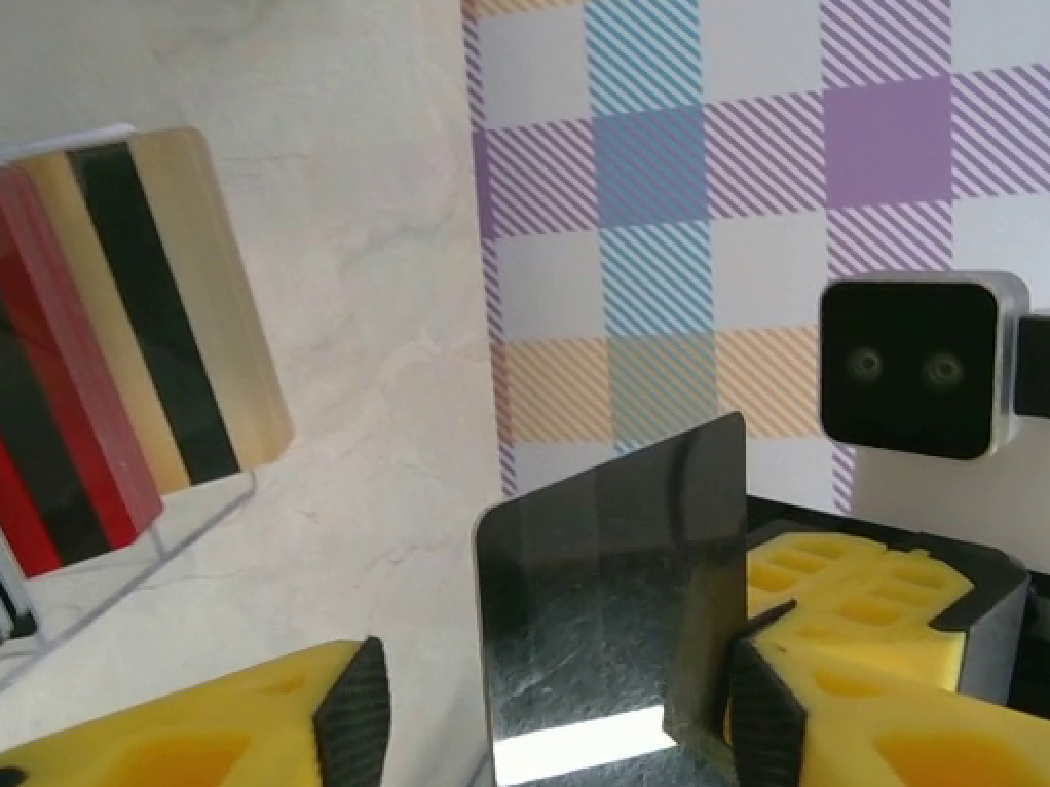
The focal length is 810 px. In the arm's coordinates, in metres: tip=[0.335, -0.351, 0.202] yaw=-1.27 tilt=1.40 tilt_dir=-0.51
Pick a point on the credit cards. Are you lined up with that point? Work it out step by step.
Credit cards: pixel (52, 379)
Spot straight below the gripper: (555, 683)
Gap right in the picture ≈ 0.035 m (measured in the arm's xy plane; from this camera angle, the point appears left of the landing spot)
Gap up in the picture ≈ 0.056 m
Picture right, in the arm's axes = (cos(yaw), sin(yaw)) = (cos(-1.27), sin(-1.27)) = (0.296, -0.955)
Picture up, in the arm's axes = (-sin(yaw), cos(yaw)) = (0.955, 0.296)
Move = gap right * picture right + gap up * picture up = 0.035 * (0.296, -0.955) + 0.056 * (0.955, 0.296) = (0.064, -0.017) m
Target = tip + move = (0.335, -0.351) + (0.064, -0.017) = (0.399, -0.368) m
Distance to move = sqrt(0.064^2 + (-0.017)^2) = 0.066 m
Lined up (within 0.02 m)? 0.066 >= 0.02, so no
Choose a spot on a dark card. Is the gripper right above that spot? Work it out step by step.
Dark card: pixel (617, 603)
Spot straight below the gripper: (555, 683)
Gap right in the picture ≈ 0.008 m
Gap up in the picture ≈ 0.009 m
Picture right, in the arm's axes = (cos(yaw), sin(yaw)) = (cos(-1.27), sin(-1.27)) = (0.296, -0.955)
Picture up, in the arm's axes = (-sin(yaw), cos(yaw)) = (0.955, 0.296)
Move = gap right * picture right + gap up * picture up = 0.008 * (0.296, -0.955) + 0.009 * (0.955, 0.296) = (0.011, -0.005) m
Target = tip + move = (0.335, -0.351) + (0.011, -0.005) = (0.346, -0.356) m
Distance to move = sqrt(0.011^2 + (-0.005)^2) = 0.012 m
Lined up (within 0.02 m)? 0.012 < 0.02, so yes
